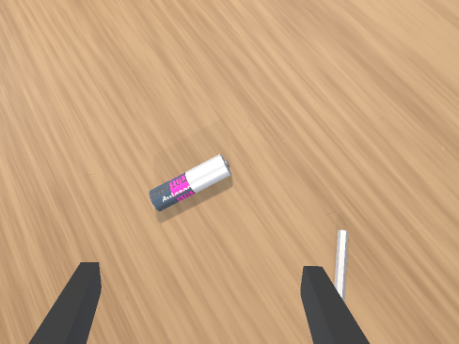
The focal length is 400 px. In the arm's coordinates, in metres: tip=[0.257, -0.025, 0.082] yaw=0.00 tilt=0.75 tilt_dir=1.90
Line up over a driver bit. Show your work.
Driver bit: pixel (341, 262)
Going straight down, the gripper lands at: (259, 270)
Offset right in the image ≈ 0.044 m
Offset up in the image ≈ 0.005 m
Image right, in the arm's axes = (cos(yaw), sin(yaw)) = (cos(0.00), sin(0.00)) = (1.000, 0.000)
Image up, in the arm's axes = (-sin(yaw), cos(yaw)) = (0.000, 1.000)
Move = offset right · image right + offset up · image up = 0.044 · (1.000, 0.000) + 0.005 · (0.000, 1.000) = (0.044, 0.005) m
Goal = tip + move = (0.257, -0.025) + (0.044, 0.005) = (0.301, -0.020) m
Distance to move = √(0.044² + 0.005²) = 0.044 m
Already lined up (within 0.02 m)? 0.044 ≥ 0.02, so no
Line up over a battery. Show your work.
Battery: pixel (190, 182)
Going straight down, the gripper lands at: (259, 270)
Offset right in the image ≈ -0.036 m
Offset up in the image ≈ 0.049 m
Image right, in the arm's axes = (cos(yaw), sin(yaw)) = (cos(0.00), sin(0.00)) = (1.000, 0.000)
Image up, in the arm's axes = (-sin(yaw), cos(yaw)) = (0.000, 1.000)
Move = offset right · image right + offset up · image up = -0.036 · (1.000, 0.000) + 0.049 · (0.000, 1.000) = (-0.036, 0.049) m
Goal = tip + move = (0.257, -0.025) + (-0.036, 0.049) = (0.221, 0.024) m
Distance to move = √((-0.036)² + 0.049²) = 0.061 m
Already lined up (within 0.02 m)? 0.061 ≥ 0.02, so no
